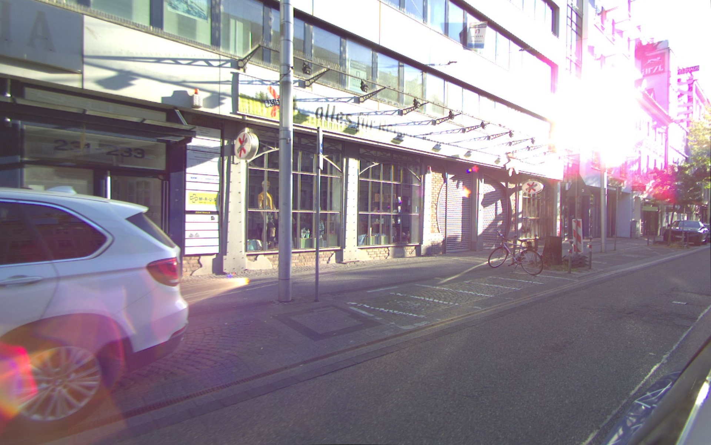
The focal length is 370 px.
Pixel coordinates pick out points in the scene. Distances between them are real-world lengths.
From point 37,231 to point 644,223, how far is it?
4076 centimetres

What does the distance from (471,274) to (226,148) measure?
6.96m

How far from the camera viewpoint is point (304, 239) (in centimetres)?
1056

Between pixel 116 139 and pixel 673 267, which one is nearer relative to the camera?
pixel 116 139

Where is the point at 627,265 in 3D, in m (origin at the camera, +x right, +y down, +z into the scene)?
(9.24, 1.51, 12.28)

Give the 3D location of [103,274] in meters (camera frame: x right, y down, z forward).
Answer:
(-1.94, 0.43, 2.88)

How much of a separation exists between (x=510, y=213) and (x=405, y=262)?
9.89 meters

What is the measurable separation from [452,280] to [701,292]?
16.3 ft

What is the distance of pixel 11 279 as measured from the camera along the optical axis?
99.6 inches

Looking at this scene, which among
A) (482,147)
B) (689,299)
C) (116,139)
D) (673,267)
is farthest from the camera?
(482,147)

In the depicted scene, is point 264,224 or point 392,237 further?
point 264,224

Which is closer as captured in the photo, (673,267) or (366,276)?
(366,276)

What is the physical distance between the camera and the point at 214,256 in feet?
29.2

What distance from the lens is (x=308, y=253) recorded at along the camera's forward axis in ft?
34.9

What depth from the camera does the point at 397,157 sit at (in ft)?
48.1

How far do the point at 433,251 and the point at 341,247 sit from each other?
4561 millimetres

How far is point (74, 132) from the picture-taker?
794 centimetres

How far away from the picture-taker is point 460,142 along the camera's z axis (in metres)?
14.2

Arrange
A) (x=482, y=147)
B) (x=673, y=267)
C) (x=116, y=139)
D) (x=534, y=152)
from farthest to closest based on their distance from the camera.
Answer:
(x=534, y=152)
(x=482, y=147)
(x=673, y=267)
(x=116, y=139)

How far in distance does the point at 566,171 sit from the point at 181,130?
22.4 metres

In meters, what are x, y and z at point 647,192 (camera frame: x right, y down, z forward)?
(26.64, -2.25, 32.95)

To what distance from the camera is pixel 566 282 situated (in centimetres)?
892

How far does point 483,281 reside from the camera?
28.6ft
